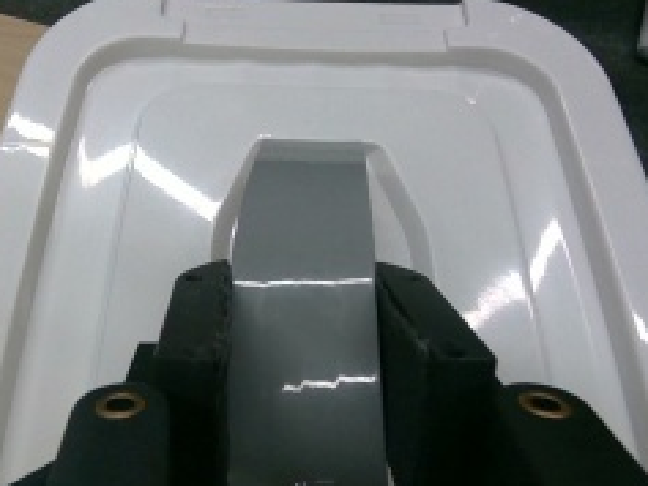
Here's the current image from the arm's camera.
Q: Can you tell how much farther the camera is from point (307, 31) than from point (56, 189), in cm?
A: 3.1 centimeters
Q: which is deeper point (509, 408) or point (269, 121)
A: Point (269, 121)
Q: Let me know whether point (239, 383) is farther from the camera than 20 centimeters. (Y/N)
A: N
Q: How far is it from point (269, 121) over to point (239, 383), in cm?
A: 10.4 centimeters
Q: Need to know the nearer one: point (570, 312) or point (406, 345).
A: Point (406, 345)
